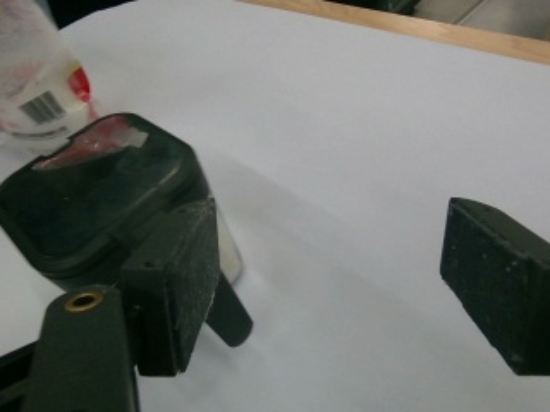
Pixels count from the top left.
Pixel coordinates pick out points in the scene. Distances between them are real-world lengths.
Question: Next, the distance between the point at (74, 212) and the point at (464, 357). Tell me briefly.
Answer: Close to 17.6 centimetres.

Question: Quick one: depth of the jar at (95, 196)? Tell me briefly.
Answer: Somewhere near 15.2 centimetres.

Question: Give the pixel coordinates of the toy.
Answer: I'd need a view that shows the toy, and this one doesn't.

